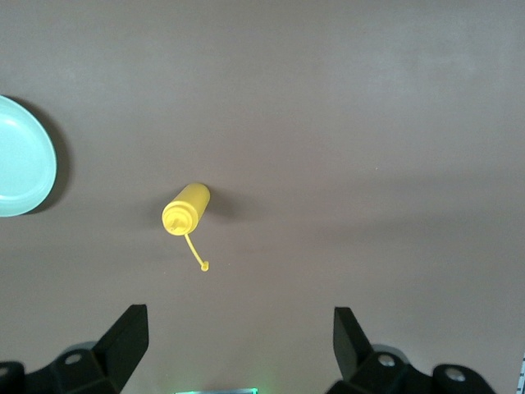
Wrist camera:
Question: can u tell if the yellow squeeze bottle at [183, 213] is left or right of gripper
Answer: left

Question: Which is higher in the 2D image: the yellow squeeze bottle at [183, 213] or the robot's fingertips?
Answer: the yellow squeeze bottle at [183, 213]

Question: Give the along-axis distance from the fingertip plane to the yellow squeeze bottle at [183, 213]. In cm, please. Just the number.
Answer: 25.2

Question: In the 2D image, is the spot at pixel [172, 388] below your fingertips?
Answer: yes

